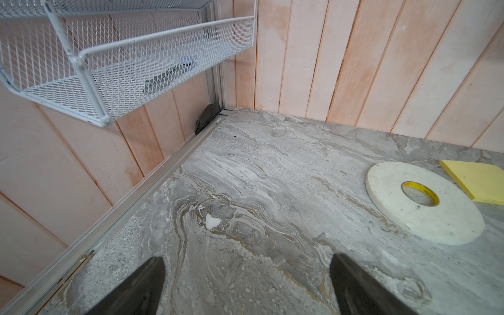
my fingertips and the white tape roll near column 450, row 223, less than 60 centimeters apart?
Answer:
yes
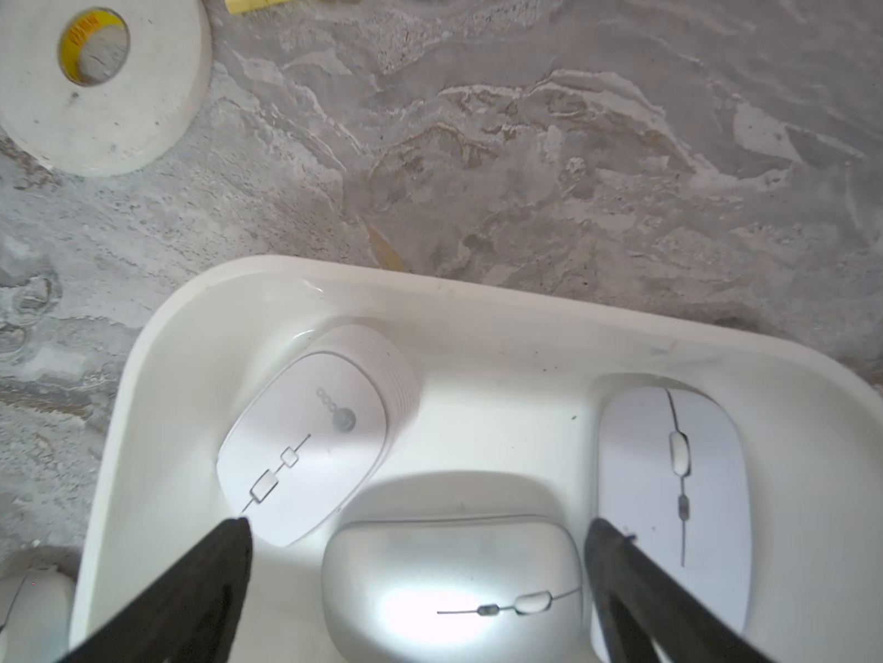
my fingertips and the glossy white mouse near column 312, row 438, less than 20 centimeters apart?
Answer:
yes
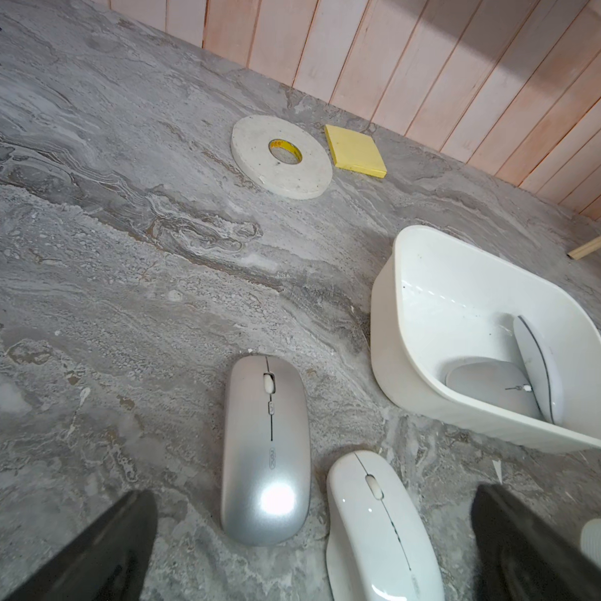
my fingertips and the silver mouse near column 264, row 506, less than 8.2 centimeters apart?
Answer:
no
